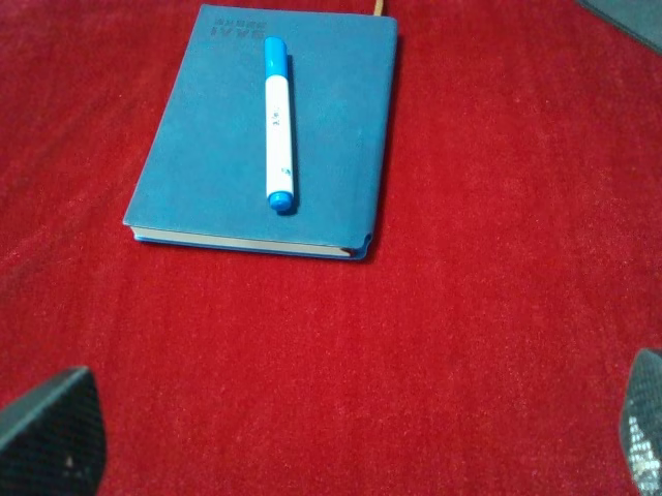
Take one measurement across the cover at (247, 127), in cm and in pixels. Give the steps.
True size ≈ 15.1 cm
Opposite edges: (162, 119), (385, 141)
Size in pixels = sqrt((385 - 162)^2 + (141 - 119)^2) = 224 px
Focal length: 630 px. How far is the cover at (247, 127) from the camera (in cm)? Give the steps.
Depth = focal length * true size / size in pixels = 630 * 15.1 / 224 = 42.5 cm
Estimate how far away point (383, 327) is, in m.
0.359
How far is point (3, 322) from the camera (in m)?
0.368
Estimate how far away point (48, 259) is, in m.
0.390
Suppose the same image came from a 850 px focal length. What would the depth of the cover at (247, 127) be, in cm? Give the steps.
Depth = focal length * true size / size in pixels = 850 * 15.1 / 224 = 57.3 cm
